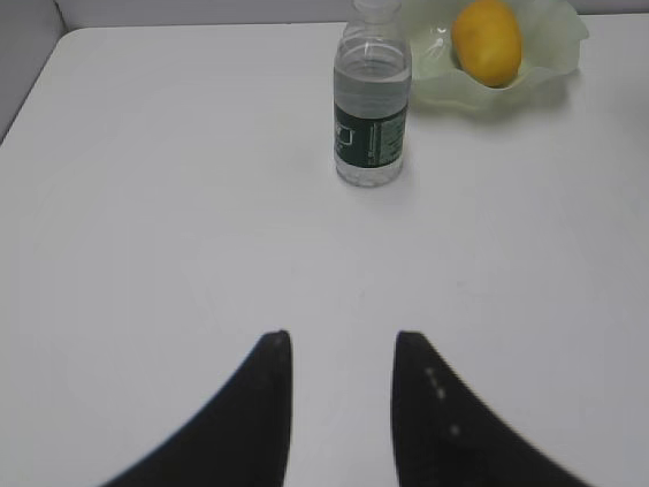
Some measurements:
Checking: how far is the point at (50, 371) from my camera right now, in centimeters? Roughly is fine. Its depth is about 38 cm.
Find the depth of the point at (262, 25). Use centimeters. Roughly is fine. The depth is 65 cm.
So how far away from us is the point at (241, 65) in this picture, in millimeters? Depth: 603 mm.
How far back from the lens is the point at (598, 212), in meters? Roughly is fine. Approximately 0.46 m.
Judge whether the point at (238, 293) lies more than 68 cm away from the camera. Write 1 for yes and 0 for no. 0
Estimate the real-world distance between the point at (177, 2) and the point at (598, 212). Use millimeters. Around 493 mm, point to point.
